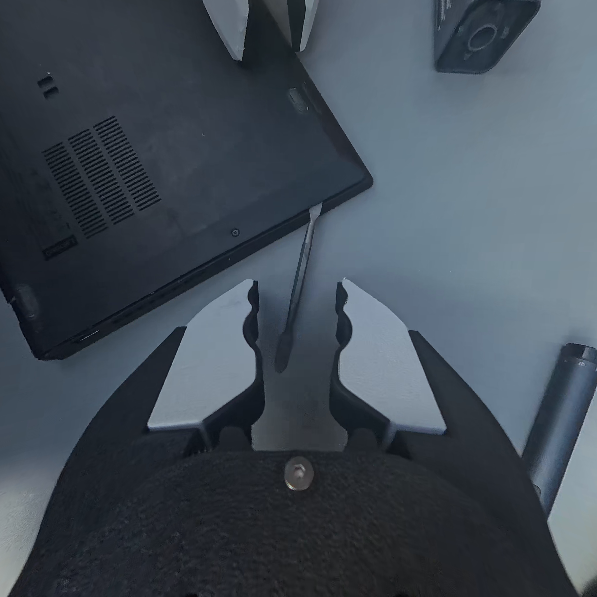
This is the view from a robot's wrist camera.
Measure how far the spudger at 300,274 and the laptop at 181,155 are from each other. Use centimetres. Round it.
10 cm
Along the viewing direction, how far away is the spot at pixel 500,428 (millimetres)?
62 mm
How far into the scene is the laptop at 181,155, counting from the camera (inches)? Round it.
6 in
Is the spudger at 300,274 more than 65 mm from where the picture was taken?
yes
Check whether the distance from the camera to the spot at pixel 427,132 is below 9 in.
yes
